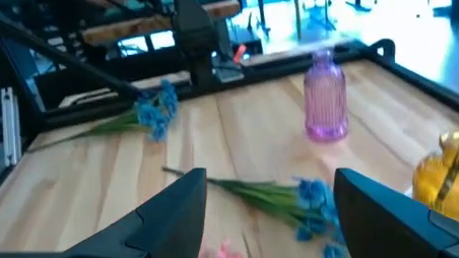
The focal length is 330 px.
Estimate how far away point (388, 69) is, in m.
0.667
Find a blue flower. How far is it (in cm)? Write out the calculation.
Pixel: (313, 189)
Opposite edges: (298, 194), (327, 194)
Apparent span = 327 − 298 = 29 px
True span ≈ 3.1 cm
Depth = focal length × true span ÷ apparent span = 330 × 3.1 ÷ 29 = 35.3 cm
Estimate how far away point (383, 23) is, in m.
3.550
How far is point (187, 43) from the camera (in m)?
0.643
